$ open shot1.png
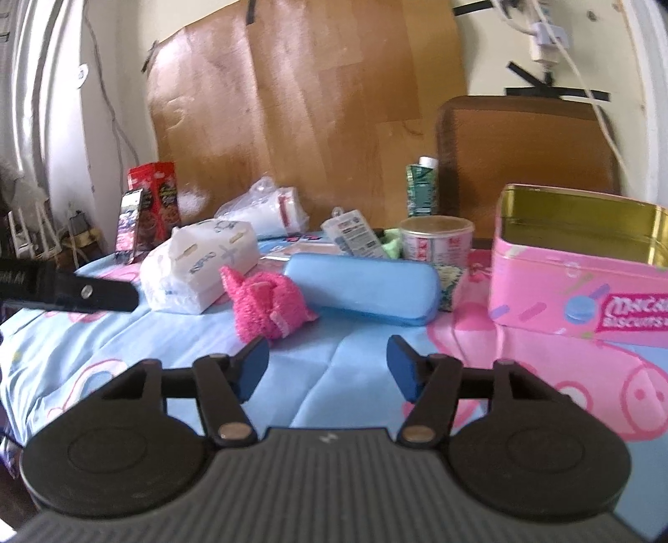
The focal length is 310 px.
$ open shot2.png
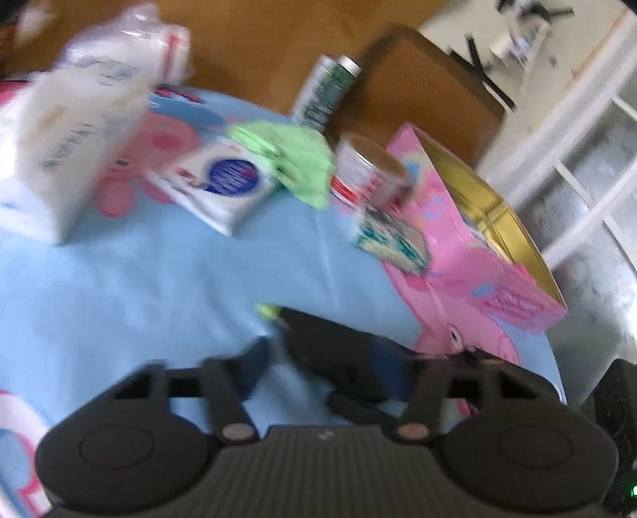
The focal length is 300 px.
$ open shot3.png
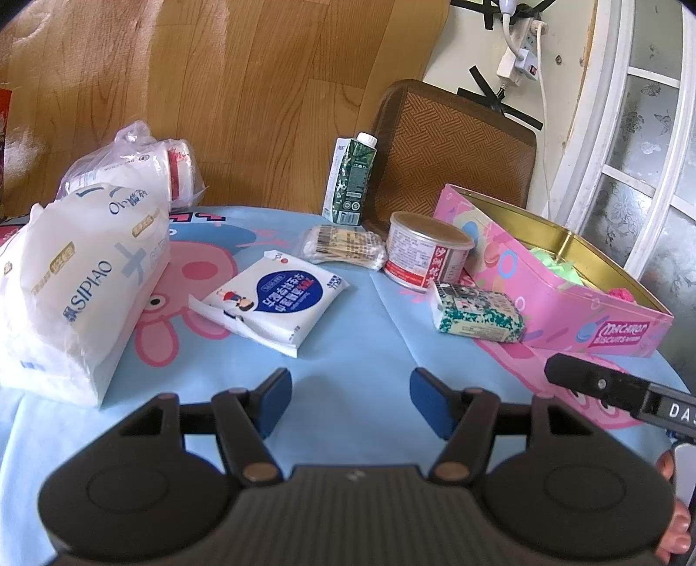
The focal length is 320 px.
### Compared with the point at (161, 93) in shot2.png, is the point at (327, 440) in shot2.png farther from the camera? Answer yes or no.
no

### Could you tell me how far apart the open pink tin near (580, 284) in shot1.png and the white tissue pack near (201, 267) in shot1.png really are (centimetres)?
35.8

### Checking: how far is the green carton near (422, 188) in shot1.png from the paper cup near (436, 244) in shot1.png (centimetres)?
20.5

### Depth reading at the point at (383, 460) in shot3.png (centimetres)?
14.0

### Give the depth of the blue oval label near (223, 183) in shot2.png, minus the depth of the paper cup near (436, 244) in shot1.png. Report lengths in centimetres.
-9.9

